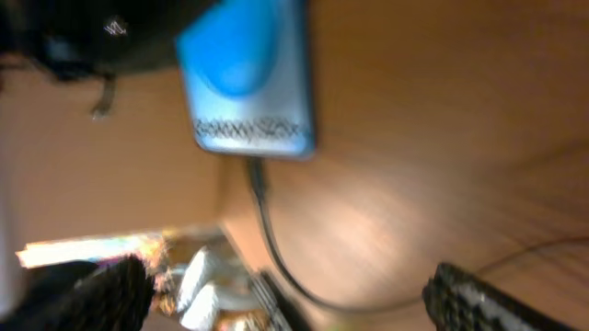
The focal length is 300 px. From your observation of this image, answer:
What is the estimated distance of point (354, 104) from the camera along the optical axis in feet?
1.242

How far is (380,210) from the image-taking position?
1.151 ft

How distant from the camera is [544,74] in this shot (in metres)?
0.209

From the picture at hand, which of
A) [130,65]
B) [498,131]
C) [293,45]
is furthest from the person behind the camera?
[498,131]

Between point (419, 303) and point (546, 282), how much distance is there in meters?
0.125

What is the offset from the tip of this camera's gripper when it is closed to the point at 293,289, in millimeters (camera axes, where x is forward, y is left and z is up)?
(456, -3, -196)

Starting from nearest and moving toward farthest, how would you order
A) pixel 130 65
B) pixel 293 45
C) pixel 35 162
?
pixel 293 45
pixel 130 65
pixel 35 162

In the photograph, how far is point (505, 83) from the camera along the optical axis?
23.0 centimetres

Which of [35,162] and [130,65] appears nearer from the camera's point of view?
[130,65]

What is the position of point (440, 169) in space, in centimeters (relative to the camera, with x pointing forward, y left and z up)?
(28.2, -14.1, -0.5)

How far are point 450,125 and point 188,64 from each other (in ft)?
0.754

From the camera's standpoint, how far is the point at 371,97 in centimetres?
35.3

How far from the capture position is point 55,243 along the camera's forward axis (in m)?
0.714

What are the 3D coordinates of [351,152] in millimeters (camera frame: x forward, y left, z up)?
(389, -77, 16)

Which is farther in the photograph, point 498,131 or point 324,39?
point 324,39

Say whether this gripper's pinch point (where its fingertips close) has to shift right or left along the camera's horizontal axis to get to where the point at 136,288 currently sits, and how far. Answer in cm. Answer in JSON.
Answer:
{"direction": "left", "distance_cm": 4.6}

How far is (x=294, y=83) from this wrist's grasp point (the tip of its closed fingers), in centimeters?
7.6

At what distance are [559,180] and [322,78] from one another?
300 mm

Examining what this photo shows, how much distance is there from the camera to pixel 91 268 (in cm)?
31.9

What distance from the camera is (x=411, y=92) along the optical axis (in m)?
0.305

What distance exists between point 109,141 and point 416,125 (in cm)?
71.1

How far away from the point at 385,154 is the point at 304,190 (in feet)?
0.610

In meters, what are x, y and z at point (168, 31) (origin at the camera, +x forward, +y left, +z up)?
(0.146, 0.061, 0.065)

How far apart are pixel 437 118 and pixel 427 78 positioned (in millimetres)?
41

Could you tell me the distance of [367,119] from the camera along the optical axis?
361 millimetres

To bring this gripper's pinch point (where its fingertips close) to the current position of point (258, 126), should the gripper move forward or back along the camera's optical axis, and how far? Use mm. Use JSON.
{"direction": "forward", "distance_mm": 50}

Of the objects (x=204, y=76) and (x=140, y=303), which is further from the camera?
(x=204, y=76)
